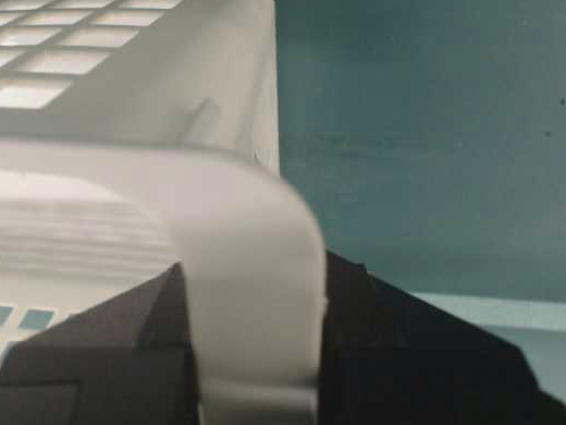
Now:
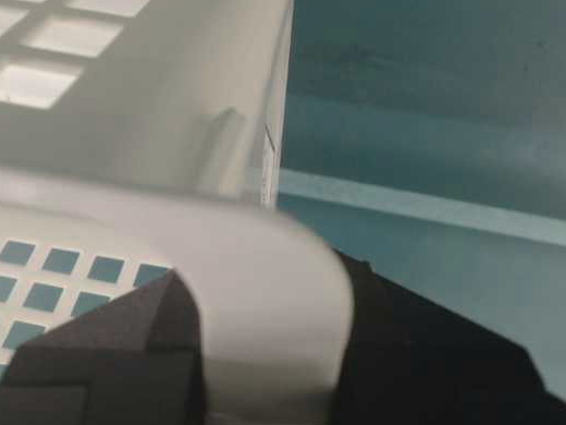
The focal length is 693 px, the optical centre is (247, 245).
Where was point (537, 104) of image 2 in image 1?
[564, 179]
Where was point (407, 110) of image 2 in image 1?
[398, 207]
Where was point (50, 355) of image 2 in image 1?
on the gripper
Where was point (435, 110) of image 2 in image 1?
[433, 202]
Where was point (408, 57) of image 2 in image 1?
[385, 144]
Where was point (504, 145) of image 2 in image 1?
[531, 233]
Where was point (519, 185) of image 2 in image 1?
[561, 277]
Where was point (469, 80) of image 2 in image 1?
[469, 161]
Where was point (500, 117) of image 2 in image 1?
[518, 200]
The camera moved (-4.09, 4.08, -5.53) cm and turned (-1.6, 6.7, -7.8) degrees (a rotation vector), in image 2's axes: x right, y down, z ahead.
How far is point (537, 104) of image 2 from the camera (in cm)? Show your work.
Same point in image 1: (564, 179)
Lens distortion: small
Corrected for the turn = (564, 179) rotated by (1.6, -6.7, 7.8) degrees = (478, 199)
Shift in y = 199 − 104 = 95 px
Pixels from centre = 199 − 245 = -46 px
Depth = (focal length × move down − pixels from centre × move ahead) / shift = (693 × 4.08 − (-46) × (-5.53)) / 95 = (2827.44 − 254.38) / 95 = 2573.06 / 95 = 27.1 cm
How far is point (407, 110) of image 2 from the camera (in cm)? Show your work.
Same point in image 1: (398, 207)
Lens distortion: small
Corrected for the turn = (398, 207) rotated by (1.6, -6.7, 7.8) degrees = (320, 204)
Shift in y = 204 − 110 = 94 px
Pixels from centre = 204 − 245 = -41 px
Depth = (focal length × move down − pixels from centre × move ahead) / shift = (693 × 4.08 − (-41) × (-5.53)) / 94 = (2827.44 − 226.73) / 94 = 2600.71 / 94 = 27.7 cm
